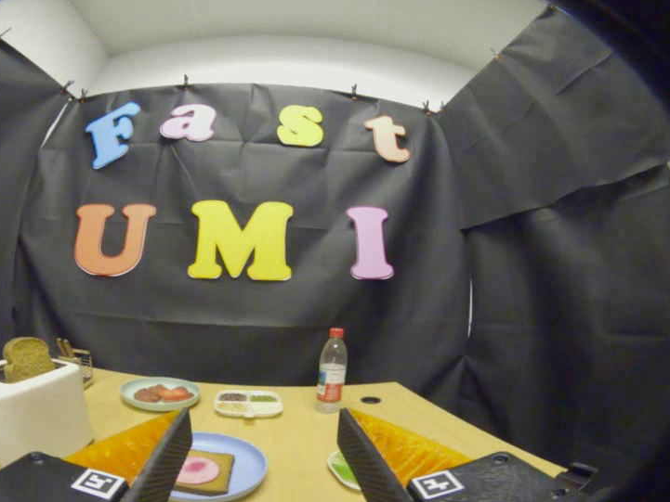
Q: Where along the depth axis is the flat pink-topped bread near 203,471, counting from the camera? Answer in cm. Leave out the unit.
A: 25.2
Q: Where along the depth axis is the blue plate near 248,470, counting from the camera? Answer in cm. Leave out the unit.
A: 29.4
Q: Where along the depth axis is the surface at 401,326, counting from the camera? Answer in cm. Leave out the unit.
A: 107.9
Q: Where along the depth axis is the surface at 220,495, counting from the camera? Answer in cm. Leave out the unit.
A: 21.0
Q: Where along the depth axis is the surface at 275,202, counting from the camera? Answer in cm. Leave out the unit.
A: 106.4
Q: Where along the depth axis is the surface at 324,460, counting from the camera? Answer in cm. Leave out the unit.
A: 37.1
